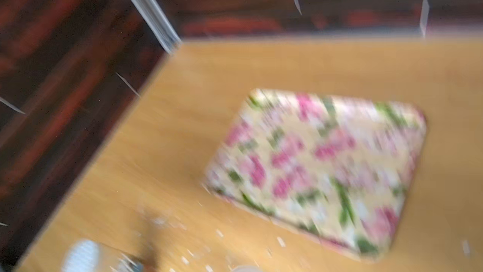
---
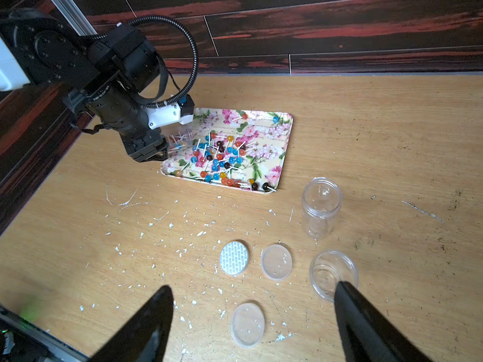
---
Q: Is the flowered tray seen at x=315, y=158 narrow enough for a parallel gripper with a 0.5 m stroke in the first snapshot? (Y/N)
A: Y
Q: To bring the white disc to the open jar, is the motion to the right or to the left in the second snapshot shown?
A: right
